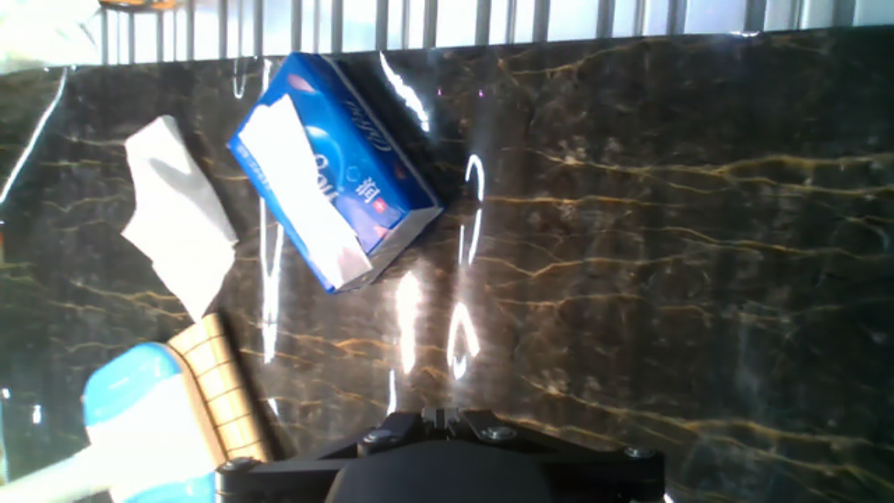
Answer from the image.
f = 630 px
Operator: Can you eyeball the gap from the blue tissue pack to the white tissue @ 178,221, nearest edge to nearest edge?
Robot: around 74 millimeters
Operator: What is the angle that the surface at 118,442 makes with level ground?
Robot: around 6°
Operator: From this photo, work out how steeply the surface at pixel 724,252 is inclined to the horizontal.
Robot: around 0°
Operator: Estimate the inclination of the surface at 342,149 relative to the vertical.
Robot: around 80°
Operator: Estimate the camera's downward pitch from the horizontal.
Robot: around 60°
